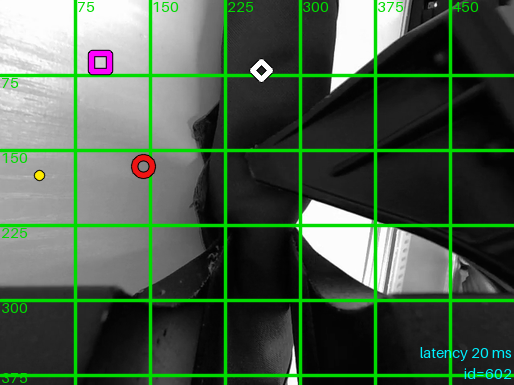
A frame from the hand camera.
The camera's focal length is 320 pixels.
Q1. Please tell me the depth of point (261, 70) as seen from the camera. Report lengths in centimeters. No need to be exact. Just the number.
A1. 13

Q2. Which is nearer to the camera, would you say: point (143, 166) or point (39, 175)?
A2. point (39, 175)

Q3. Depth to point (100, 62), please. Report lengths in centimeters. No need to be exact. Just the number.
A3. 10

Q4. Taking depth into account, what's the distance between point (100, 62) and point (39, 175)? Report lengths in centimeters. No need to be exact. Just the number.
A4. 4

